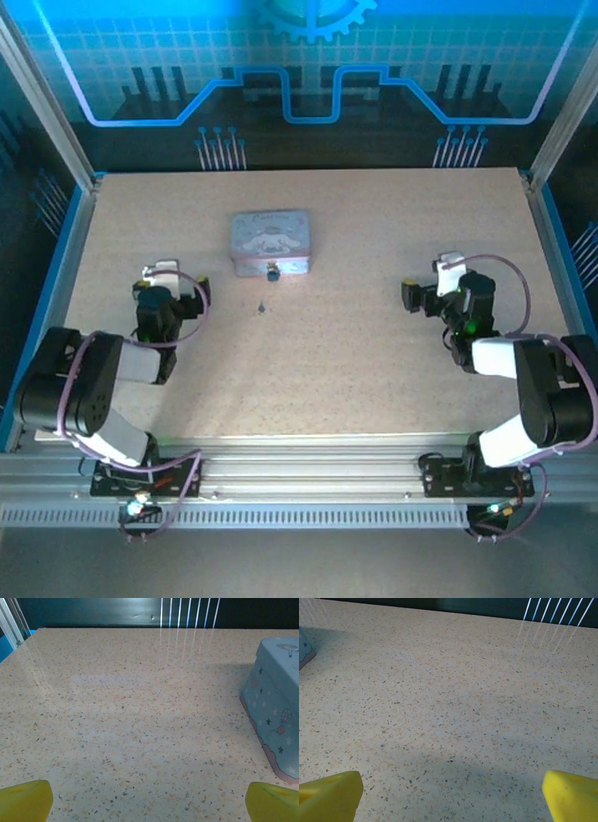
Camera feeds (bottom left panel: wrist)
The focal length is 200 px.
[request] In a straight line, how far is the tin at (282, 714) from the fingertips? I need it in centimeters. No need to be exact. Tell me briefly.
[reply] That's about 14 cm.
